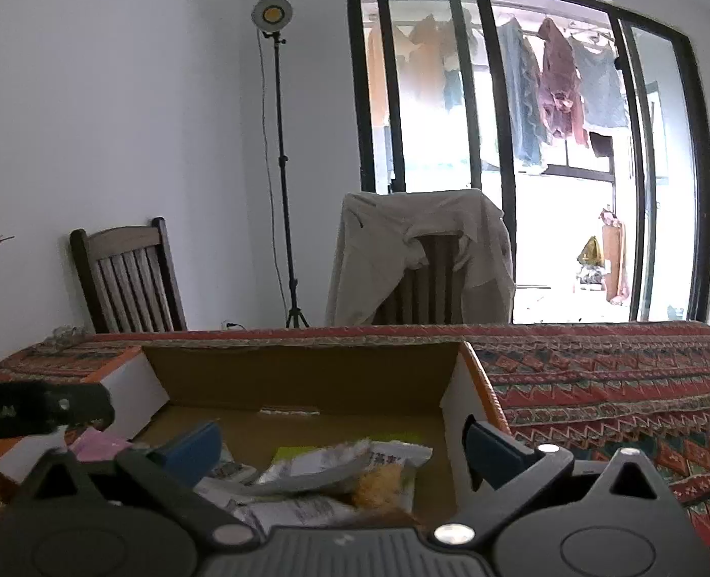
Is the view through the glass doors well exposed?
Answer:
No, it's overexposed.
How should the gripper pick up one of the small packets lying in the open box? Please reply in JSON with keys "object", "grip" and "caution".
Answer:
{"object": "small packet", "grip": "pinch gently across the packet and lift straight up", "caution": "avoid squeezing hard, as the wrapper could tear or the contents could be crushed"}
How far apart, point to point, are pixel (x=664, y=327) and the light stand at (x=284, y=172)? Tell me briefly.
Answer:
About 5.0 feet apart.
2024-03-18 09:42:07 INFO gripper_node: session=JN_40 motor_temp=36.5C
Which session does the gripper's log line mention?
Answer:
JN_40
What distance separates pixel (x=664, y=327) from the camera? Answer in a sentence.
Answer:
I'd say 1.6 feet.
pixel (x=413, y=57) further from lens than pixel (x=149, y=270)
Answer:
Yes
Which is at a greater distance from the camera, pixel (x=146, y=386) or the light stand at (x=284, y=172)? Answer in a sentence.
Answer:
The light stand at (x=284, y=172) sits farther back.
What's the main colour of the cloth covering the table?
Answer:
Mostly red.
